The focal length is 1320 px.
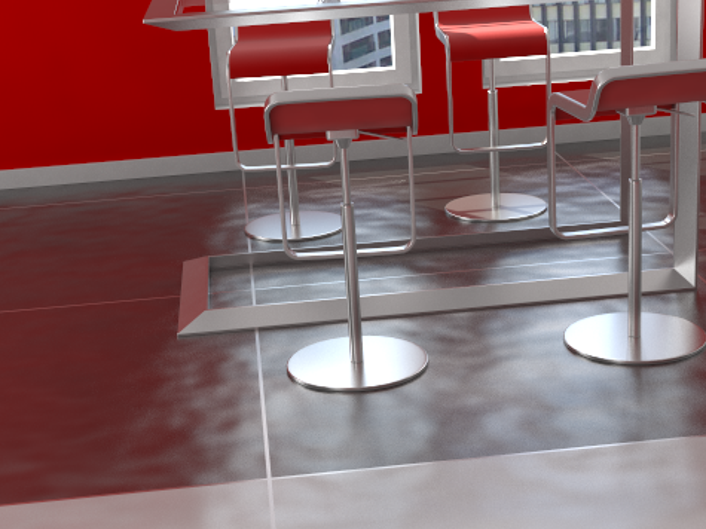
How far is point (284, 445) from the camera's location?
3372mm

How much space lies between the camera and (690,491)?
3.00 m

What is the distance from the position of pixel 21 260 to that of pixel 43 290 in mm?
436

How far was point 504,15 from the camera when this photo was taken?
211 inches

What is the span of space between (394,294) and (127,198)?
6.85 feet

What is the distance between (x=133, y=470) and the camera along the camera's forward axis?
3284 mm

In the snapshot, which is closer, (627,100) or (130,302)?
(627,100)

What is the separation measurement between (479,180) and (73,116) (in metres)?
1.96

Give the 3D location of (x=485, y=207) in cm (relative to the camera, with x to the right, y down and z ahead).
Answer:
(54, -23, 542)

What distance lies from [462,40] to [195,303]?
5.00 ft

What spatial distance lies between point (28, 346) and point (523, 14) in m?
2.45

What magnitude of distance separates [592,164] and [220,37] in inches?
73.4

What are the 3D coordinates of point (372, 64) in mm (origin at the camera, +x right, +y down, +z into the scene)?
(94, -978, 6465)

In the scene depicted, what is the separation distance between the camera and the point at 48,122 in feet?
20.6

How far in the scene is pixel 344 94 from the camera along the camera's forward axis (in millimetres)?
3394

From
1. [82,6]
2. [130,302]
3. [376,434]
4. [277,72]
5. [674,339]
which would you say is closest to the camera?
[376,434]

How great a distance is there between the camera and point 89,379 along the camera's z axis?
3.89m

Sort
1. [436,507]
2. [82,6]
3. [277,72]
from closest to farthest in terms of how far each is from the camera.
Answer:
1. [436,507]
2. [277,72]
3. [82,6]

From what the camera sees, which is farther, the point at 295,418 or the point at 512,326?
the point at 512,326

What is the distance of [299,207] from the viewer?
565 centimetres

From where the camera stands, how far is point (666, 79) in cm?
350

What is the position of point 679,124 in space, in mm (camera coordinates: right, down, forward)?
(1047, -449, 4232)

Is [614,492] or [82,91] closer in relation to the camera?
[614,492]
